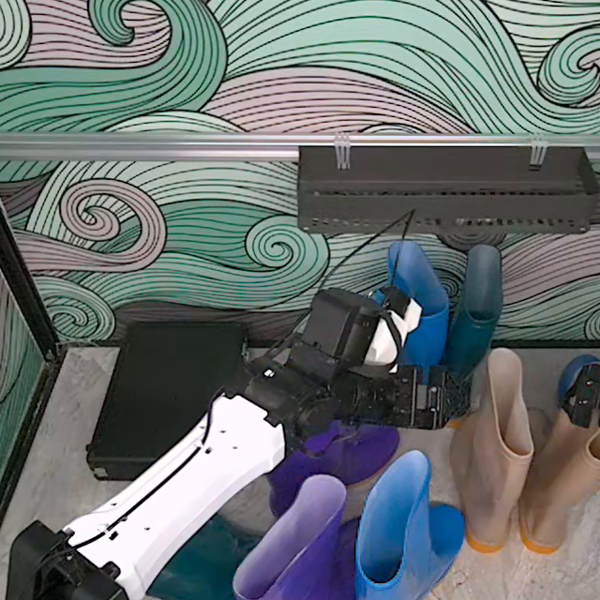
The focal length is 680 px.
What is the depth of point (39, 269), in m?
1.165
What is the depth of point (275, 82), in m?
0.930
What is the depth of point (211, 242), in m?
1.121
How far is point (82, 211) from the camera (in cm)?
107.5
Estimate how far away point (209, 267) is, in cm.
116.7
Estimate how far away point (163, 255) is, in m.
1.142
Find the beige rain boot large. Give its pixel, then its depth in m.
(488, 472), 0.815 m
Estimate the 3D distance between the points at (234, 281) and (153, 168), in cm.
23.6
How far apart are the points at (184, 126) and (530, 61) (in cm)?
47.5
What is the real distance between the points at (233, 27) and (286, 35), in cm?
6.7
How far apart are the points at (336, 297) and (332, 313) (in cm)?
2.2
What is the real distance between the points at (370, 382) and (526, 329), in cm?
65.8
